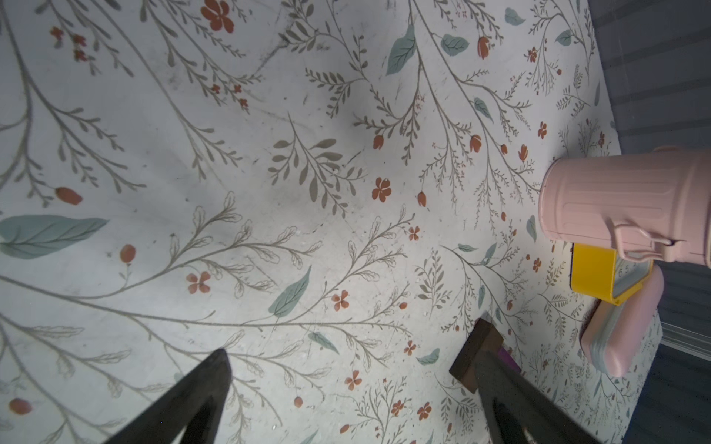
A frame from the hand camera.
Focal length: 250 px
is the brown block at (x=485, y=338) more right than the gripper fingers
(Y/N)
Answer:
Y
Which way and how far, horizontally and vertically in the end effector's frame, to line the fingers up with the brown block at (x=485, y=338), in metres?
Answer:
right: 0.125 meters, down: 0.112 meters
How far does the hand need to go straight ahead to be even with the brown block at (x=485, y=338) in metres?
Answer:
0.103 meters
